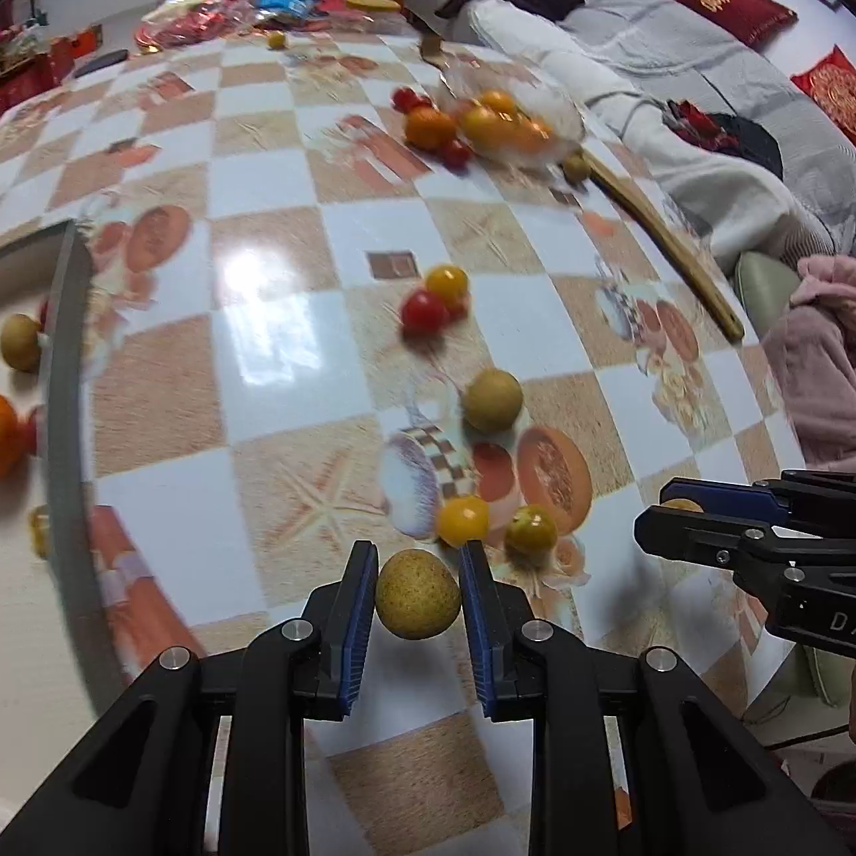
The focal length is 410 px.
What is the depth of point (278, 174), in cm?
20.1
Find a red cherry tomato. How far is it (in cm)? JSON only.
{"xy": [423, 315], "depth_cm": 17.5}
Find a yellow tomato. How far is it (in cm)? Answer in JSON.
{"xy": [464, 516], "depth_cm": 15.3}
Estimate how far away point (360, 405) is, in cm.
17.2
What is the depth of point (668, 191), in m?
0.683
